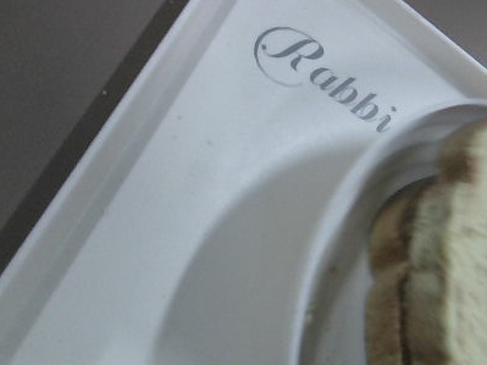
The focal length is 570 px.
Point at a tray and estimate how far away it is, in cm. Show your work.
Pixel: (165, 288)
Edge pixels: (88, 150), (360, 336)
Size in pixels = √((360 − 88)² + (336 − 150)²) = 330 px
Physical size ≈ 10.3 cm
Distance = focal length × physical size ÷ size in pixels = 570 × 10.3 ÷ 330 = 17.8 cm
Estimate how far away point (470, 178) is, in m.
0.170
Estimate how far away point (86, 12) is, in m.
0.190
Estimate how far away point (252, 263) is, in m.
0.192
